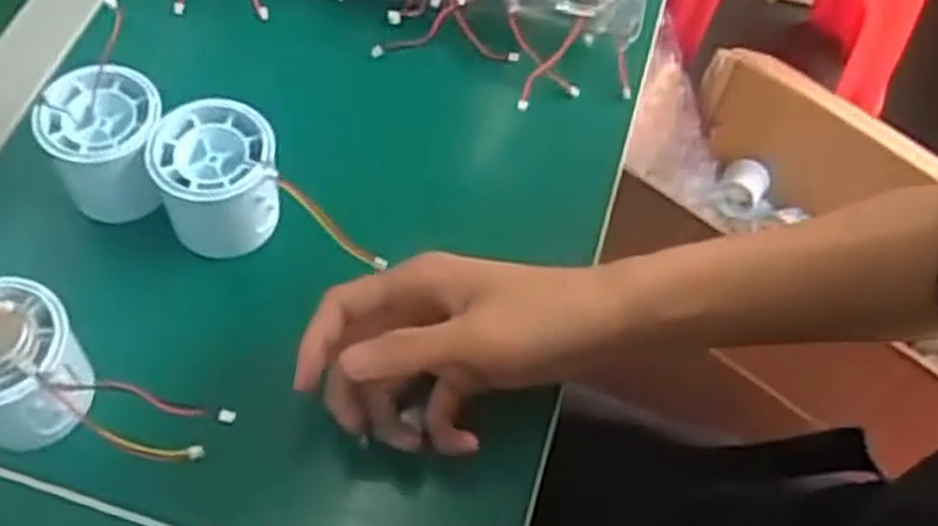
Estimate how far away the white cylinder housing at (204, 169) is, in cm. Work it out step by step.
Edges: (216, 98), (216, 260)
Real size ~ 7.5 cm
Size in pixels = 260 - 98 = 162 px
Focal length ~ 960 px
Distance from the camera = focal length * real size / size in pixels = 960 * 7.5 / 162 = 44.4 cm
